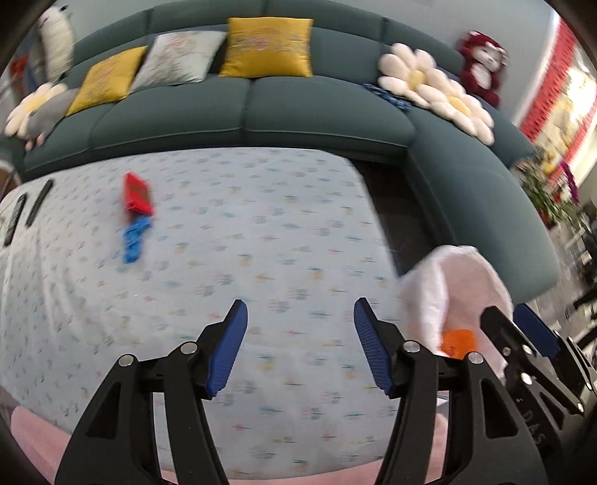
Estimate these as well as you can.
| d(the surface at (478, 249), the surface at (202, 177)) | 71.1 centimetres |
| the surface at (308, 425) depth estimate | 19.5 centimetres |
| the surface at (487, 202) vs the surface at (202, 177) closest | the surface at (202, 177) |
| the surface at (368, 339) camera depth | 9.3 centimetres |
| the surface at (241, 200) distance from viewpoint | 36.2 centimetres |
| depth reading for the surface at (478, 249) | 51.0 centimetres |
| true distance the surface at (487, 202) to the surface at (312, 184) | 60.8 centimetres |
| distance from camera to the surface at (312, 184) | 40.6 centimetres |
